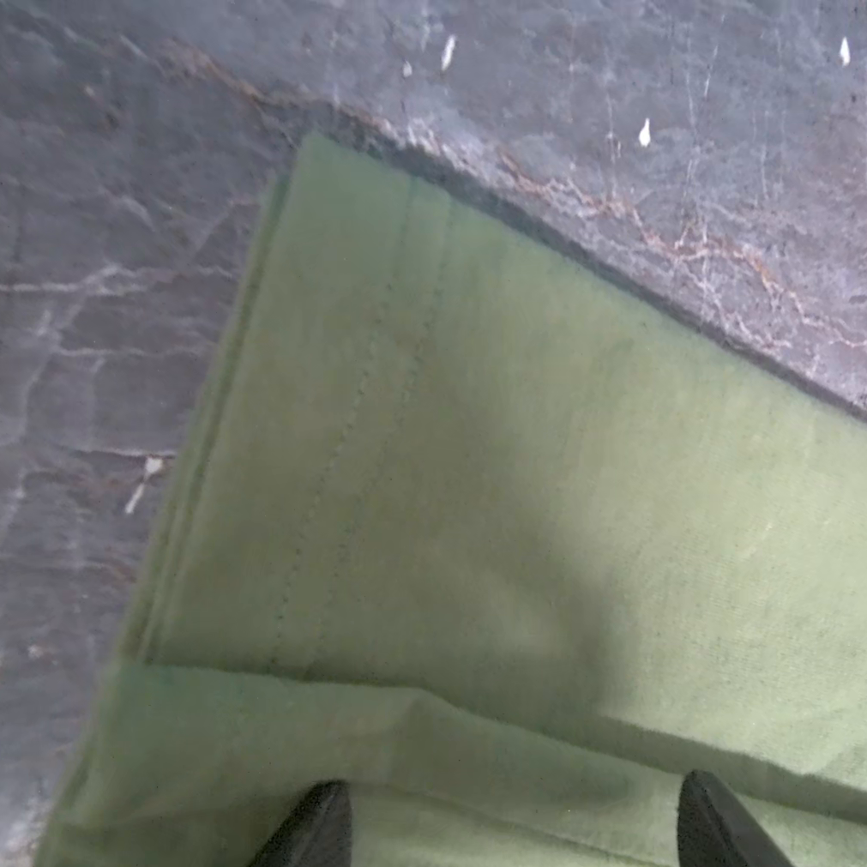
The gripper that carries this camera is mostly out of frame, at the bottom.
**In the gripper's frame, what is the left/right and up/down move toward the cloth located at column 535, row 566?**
Right: 5mm and up: 28mm.

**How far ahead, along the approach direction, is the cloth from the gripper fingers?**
30mm.

